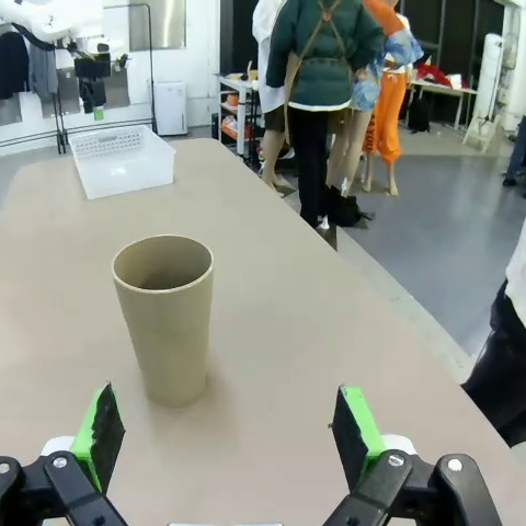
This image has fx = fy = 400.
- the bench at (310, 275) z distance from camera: 0.58 m
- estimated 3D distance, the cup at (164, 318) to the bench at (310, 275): 0.32 m
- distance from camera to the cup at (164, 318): 0.31 m
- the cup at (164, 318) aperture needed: 0.07 m
